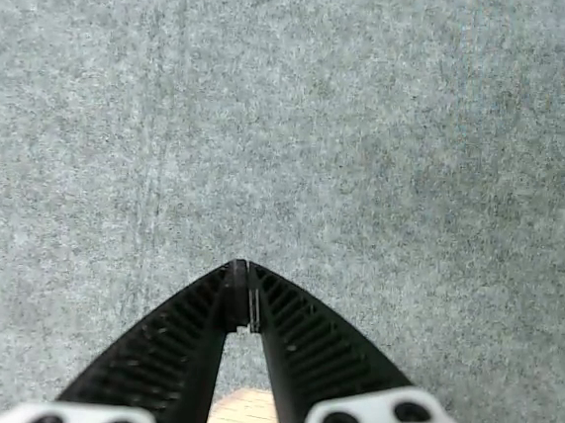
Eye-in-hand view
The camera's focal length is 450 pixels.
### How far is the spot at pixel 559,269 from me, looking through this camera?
The spot at pixel 559,269 appears at a camera distance of 25.0 cm.

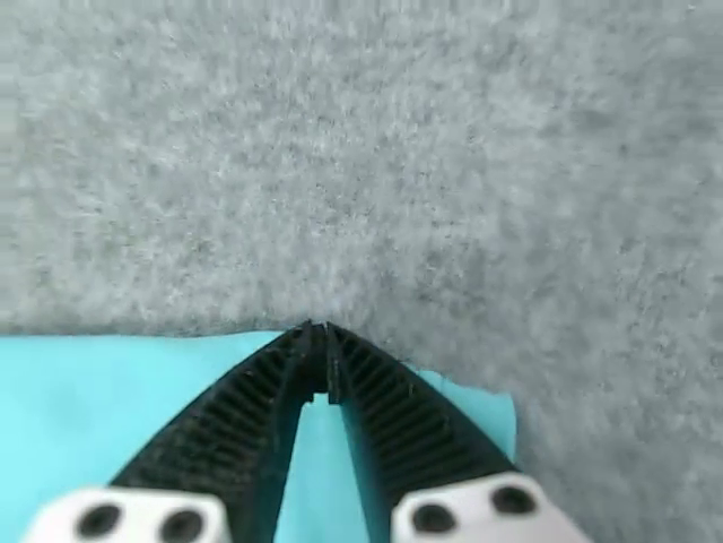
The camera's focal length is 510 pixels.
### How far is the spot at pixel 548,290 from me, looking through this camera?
The spot at pixel 548,290 appears at a camera distance of 15.0 cm.

